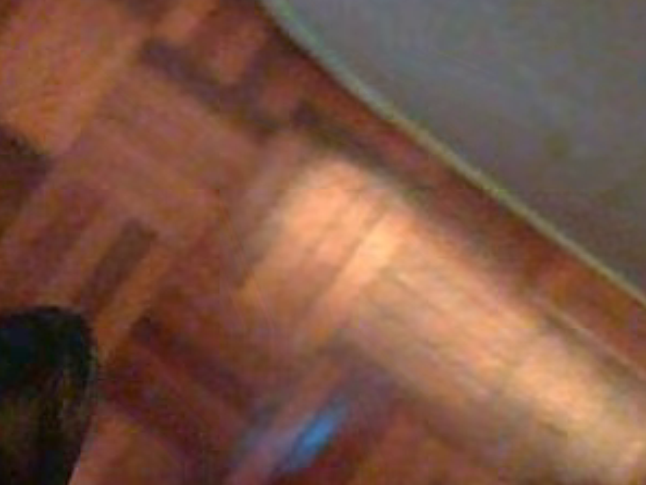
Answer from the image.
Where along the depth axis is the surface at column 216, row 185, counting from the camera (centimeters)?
66.9 centimeters
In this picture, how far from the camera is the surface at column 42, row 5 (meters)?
0.689 meters
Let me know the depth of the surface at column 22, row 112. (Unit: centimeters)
68.3 centimeters
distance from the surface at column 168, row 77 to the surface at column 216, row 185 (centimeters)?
9.1 centimeters
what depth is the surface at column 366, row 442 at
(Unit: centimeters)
64.9 centimeters
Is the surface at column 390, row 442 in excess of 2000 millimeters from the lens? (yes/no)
no
